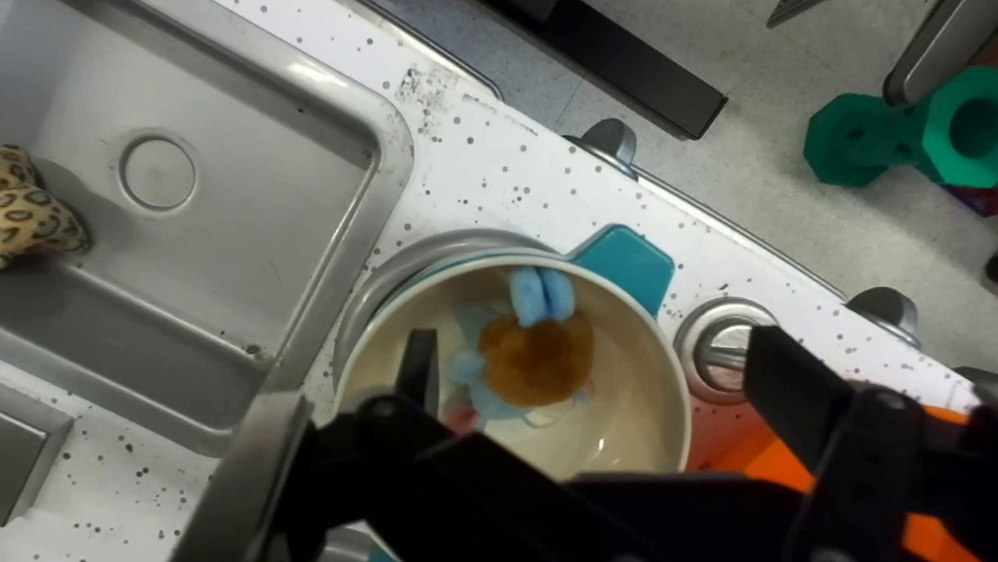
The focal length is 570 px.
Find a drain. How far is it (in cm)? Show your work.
Location: (157, 166)
Opposite edges: (121, 173), (194, 173)
Size in pixels = 194 - 121 = 73 px
Actual size ≈ 4.0 cm
Depth = focal length * actual size / size in pixels = 570 * 4.0 / 73 = 31.2 cm
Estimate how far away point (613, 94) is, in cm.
80.5
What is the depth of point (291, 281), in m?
0.329
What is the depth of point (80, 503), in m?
0.276
